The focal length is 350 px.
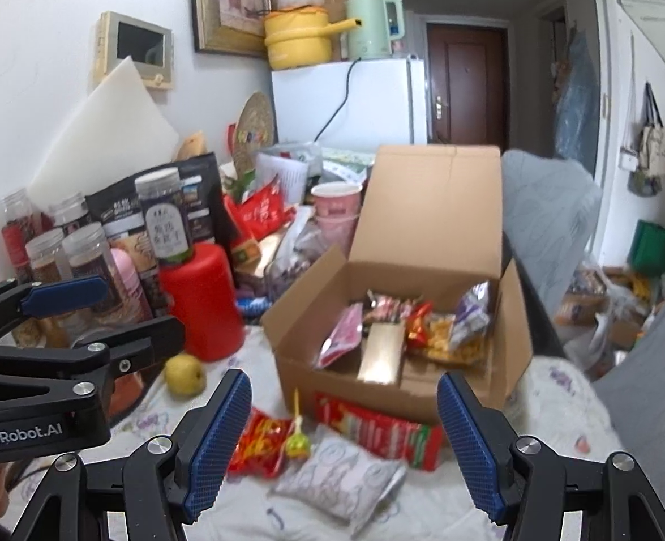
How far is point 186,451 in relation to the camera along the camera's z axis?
0.073m

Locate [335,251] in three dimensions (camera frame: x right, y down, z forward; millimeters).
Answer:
(4, -27, 509)

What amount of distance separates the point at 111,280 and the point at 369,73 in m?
0.964

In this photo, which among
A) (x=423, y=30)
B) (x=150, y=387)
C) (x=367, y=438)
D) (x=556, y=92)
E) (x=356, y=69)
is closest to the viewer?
(x=367, y=438)

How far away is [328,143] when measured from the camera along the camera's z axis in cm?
111.6

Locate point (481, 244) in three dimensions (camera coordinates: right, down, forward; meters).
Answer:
(0.220, -0.040, 0.482)

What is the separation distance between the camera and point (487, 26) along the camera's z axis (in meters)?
2.795

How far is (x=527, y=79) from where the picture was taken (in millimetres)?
2646

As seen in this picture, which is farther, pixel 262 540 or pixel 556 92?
pixel 556 92

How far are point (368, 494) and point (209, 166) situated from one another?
494 millimetres

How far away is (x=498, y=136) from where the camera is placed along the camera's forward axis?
3401mm

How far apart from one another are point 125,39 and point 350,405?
0.741m

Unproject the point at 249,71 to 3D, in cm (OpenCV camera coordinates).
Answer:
(-29.0, -68.3, 103.5)

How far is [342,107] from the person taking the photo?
1.049m

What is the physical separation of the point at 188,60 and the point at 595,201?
3.186 feet

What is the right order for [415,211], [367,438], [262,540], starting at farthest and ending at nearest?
1. [415,211]
2. [367,438]
3. [262,540]

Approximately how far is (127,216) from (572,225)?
0.790m

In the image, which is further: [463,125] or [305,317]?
[463,125]

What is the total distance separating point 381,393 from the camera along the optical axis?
0.992ft

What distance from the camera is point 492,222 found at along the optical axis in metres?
0.491

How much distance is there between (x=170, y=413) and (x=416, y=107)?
3.477 ft

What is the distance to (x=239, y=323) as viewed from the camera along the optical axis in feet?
1.634

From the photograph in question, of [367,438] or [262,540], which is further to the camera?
[367,438]
